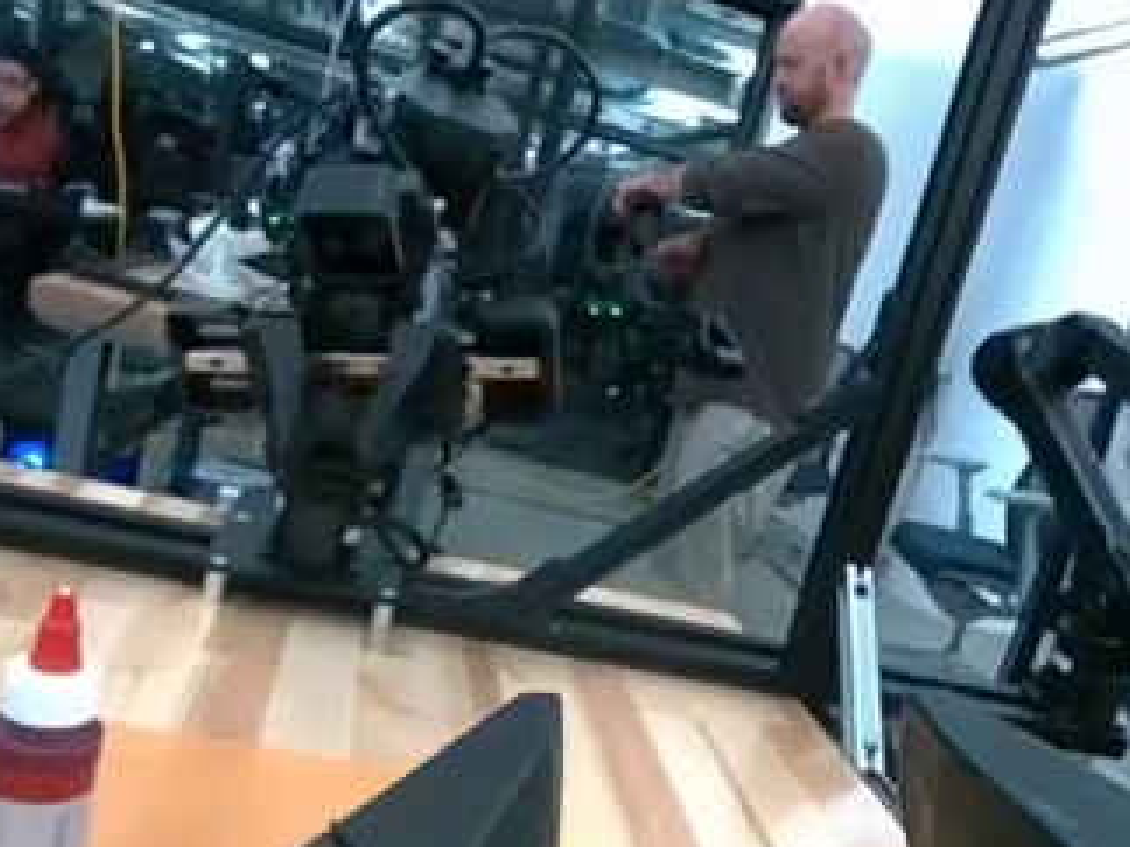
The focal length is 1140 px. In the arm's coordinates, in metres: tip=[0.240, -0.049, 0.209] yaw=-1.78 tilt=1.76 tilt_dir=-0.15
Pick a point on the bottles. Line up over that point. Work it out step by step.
Bottles: pixel (36, 782)
Spot straight below the gripper: below the image
Gap right in the image ≈ -0.164 m
Gap up in the image ≈ 0.220 m
Image right, in the arm's axes = (cos(yaw), sin(yaw)) = (cos(-1.78), sin(-1.78)) = (-0.208, -0.978)
Image up, in the arm's axes = (-sin(yaw), cos(yaw)) = (0.978, -0.208)
Move = gap right * image right + gap up * image up = -0.164 * (-0.208, -0.978) + 0.220 * (0.978, -0.208) = (0.249, 0.115) m
Goal = tip + move = (0.240, -0.049) + (0.249, 0.115) = (0.489, 0.066) m
Distance to move = sqrt(0.249^2 + 0.115^2) = 0.274 m
Lined up before moving (within 0.02 m)? 0.274 >= 0.02, so no
